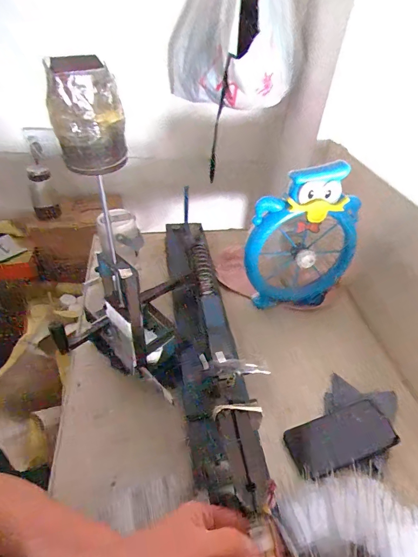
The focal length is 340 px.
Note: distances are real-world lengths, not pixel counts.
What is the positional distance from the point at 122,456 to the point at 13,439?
25.4 centimetres

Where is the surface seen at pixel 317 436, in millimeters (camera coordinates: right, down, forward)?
(171, 249, 533)

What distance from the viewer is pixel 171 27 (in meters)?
1.003

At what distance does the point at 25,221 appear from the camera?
1225 mm

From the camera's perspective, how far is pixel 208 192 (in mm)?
1445

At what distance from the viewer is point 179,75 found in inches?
39.73

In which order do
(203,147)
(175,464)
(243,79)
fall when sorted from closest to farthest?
(175,464) < (243,79) < (203,147)

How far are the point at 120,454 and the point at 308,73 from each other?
1.054 metres

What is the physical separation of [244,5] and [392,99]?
2.167ft

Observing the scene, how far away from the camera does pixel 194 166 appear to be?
1281 mm

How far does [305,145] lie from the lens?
1.285 meters

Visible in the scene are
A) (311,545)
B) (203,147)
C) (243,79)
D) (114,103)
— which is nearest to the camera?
(114,103)

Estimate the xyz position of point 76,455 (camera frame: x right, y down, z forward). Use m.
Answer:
(-0.199, 0.266, 0.509)

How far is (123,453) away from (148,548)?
24.5 centimetres

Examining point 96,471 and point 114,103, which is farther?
point 96,471

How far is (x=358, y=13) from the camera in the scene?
0.733 metres

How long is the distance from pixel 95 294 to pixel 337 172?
1.953 feet

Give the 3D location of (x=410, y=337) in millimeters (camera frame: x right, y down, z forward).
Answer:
(386, 112, 648)

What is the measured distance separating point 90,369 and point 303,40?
38.25 inches

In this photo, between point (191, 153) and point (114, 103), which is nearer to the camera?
point (114, 103)

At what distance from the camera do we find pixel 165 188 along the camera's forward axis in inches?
53.60

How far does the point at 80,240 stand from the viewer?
1232 millimetres

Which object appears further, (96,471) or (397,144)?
(397,144)
